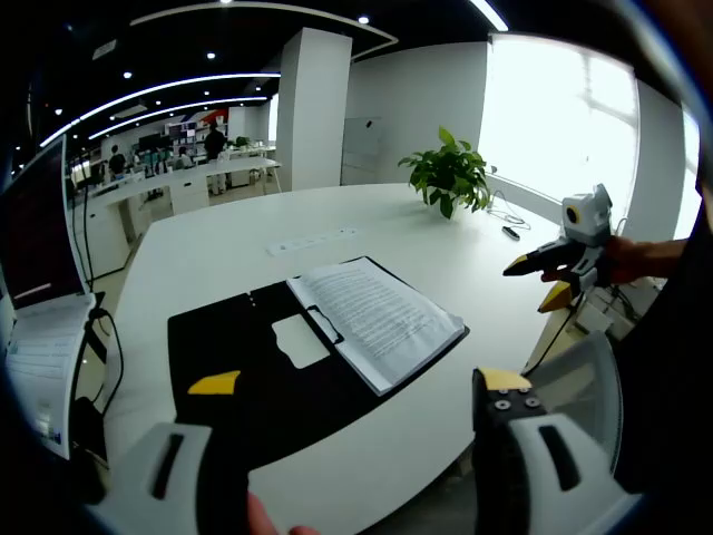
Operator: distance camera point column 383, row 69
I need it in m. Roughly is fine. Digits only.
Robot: 2.55
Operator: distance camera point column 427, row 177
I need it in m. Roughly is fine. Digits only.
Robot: 0.88
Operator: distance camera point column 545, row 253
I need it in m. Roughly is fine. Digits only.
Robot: 0.28
